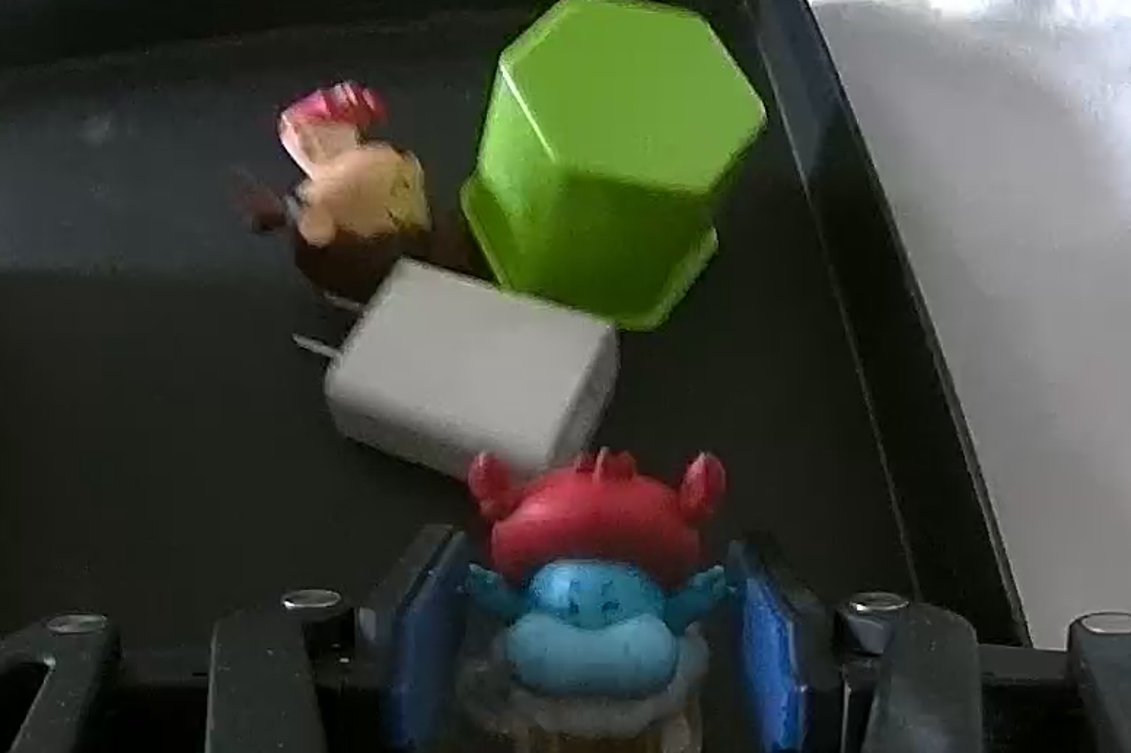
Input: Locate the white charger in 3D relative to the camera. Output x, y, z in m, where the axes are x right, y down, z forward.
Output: [-0.025, 0.013, 0.187]
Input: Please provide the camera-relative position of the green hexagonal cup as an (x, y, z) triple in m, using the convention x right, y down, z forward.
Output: [0.005, -0.031, 0.186]
